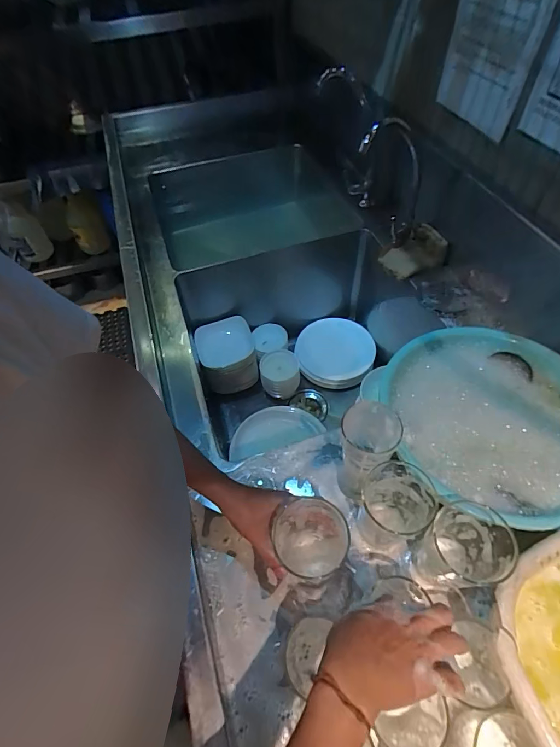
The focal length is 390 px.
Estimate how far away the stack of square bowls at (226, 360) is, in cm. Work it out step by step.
Edges: (217, 321), (238, 393)
Physical span: about 21.0 cm
Apparent span = sqrt((238 - 217)^2 + (393 - 321)^2) = 75 px
Distance = focal length * physical span / apparent span = 390 * 21.0 / 75 = 109.2 cm
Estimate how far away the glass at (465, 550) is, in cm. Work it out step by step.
Edges: (414, 549), (518, 549)
Physical span: about 13.1 cm
Apparent span = 518 - 414 = 104 px
Distance = focal length * physical span / apparent span = 390 * 13.1 / 104 = 49.1 cm
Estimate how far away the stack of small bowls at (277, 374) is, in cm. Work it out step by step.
Edges: (281, 349), (281, 400)
Physical span: about 14.6 cm
Apparent span = 400 - 349 = 51 px
Distance = focal length * physical span / apparent span = 390 * 14.6 / 51 = 111.6 cm
